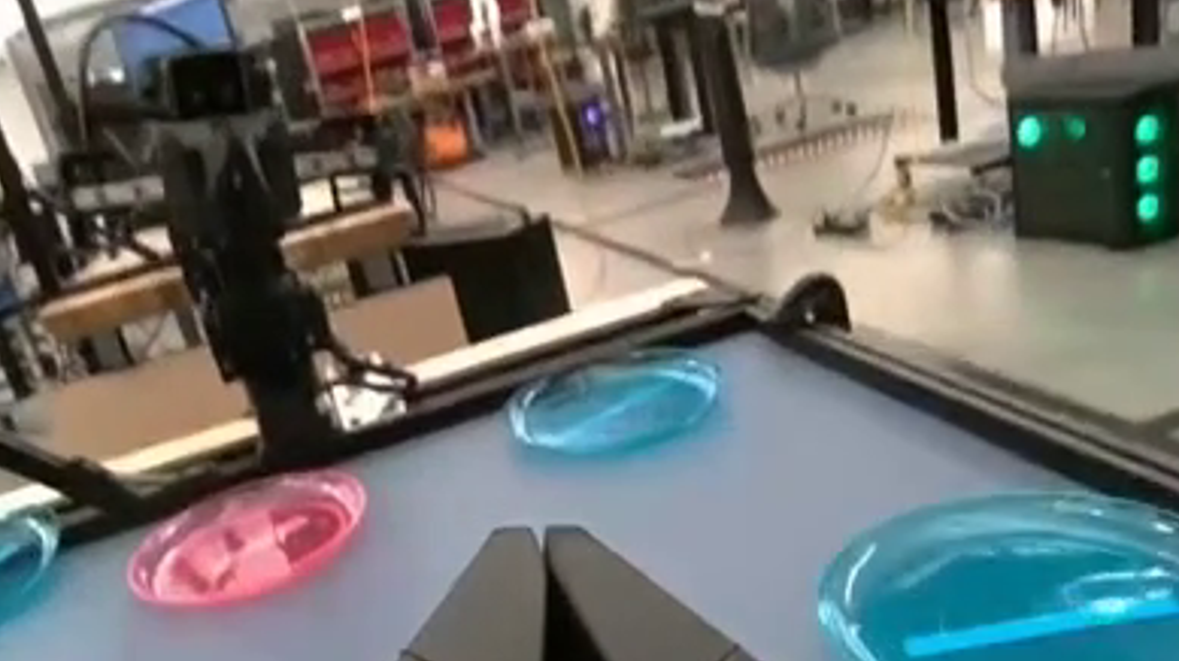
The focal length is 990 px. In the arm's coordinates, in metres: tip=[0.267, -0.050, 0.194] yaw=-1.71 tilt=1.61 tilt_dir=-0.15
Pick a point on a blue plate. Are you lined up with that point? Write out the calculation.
Blue plate: at (1056, 614)
Going straight down, the gripper lands: below the picture
Offset right in the picture ≈ 0.180 m
Offset up in the picture ≈ 0.242 m
Picture right, in the arm's axes = (cos(yaw), sin(yaw)) = (cos(-1.71), sin(-1.71)) = (-0.139, -0.990)
Picture up, in the arm's axes = (-sin(yaw), cos(yaw)) = (0.990, -0.139)
Move = offset right · picture right + offset up · picture up = 0.180 · (-0.139, -0.990) + 0.242 · (0.990, -0.139) = (0.215, -0.212) m
New position = tip + move = (0.267, -0.050) + (0.215, -0.212) = (0.482, -0.262) m
Length of the move = √(0.215² + (-0.212)²) = 0.302 m
Lined up (within 0.02 m)? 0.302 ≥ 0.02, so no
